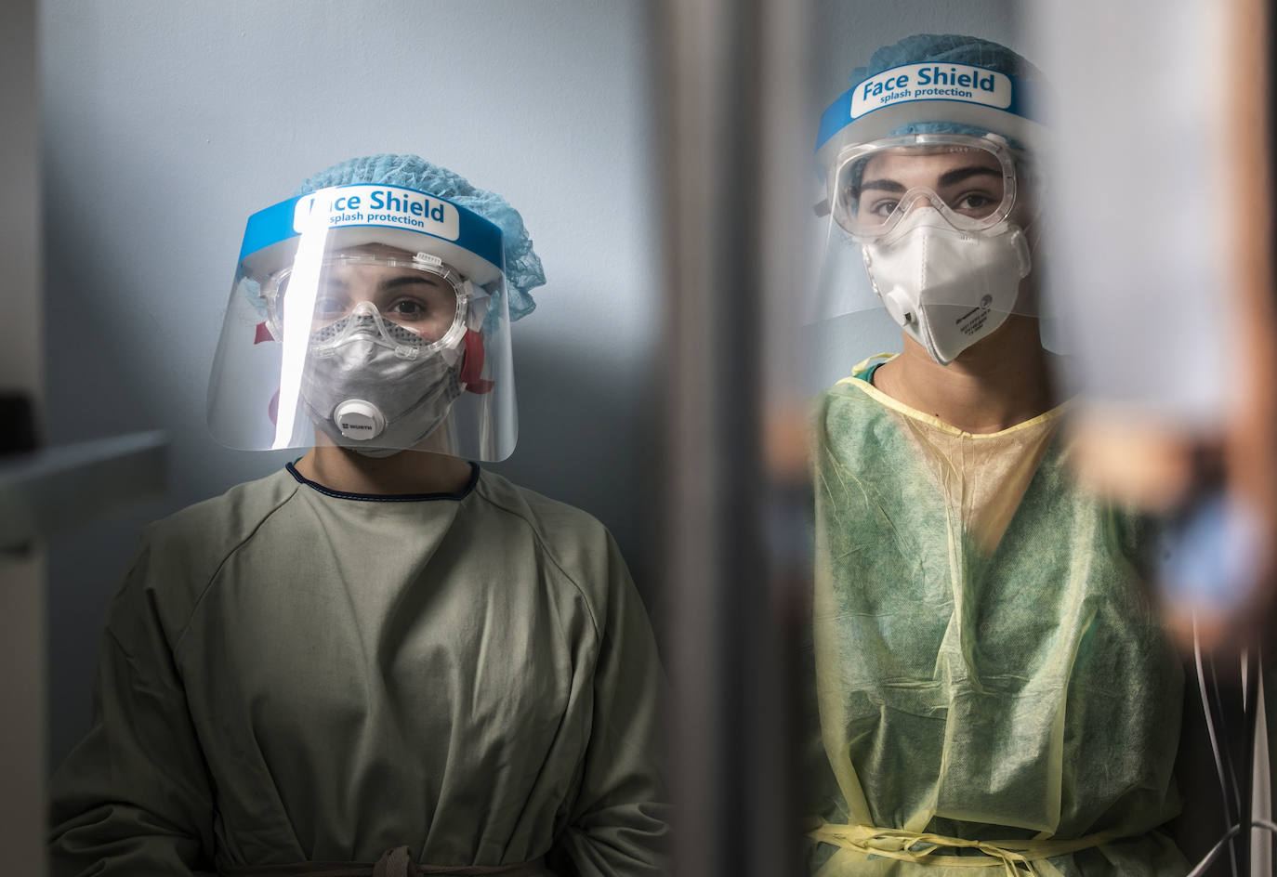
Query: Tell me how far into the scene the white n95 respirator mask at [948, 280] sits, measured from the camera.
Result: ~1.002m.
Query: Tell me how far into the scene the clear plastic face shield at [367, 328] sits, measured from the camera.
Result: ~1.074m.
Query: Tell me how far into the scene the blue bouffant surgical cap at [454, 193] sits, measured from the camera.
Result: ~1.189m.
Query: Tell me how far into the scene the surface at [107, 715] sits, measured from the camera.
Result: ~1.066m.
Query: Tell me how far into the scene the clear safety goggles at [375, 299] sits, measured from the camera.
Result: ~1.094m.
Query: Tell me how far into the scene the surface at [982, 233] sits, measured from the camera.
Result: ~0.993m.
